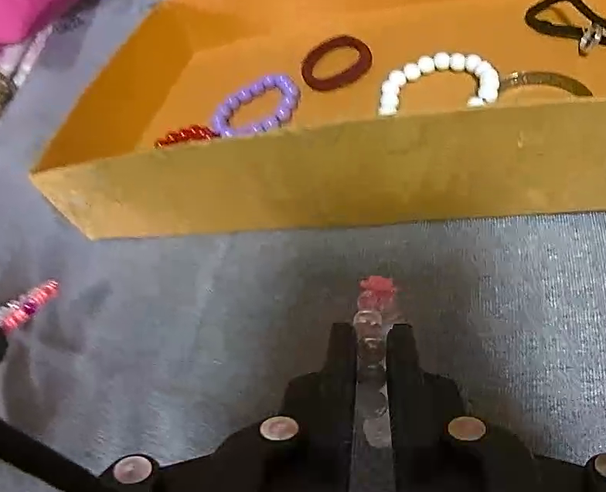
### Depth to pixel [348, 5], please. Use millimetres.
316

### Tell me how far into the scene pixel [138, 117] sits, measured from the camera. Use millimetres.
332

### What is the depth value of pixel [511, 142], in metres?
0.149

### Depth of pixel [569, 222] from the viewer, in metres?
0.173

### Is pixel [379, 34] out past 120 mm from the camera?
yes

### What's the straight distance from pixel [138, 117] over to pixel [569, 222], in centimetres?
29.5

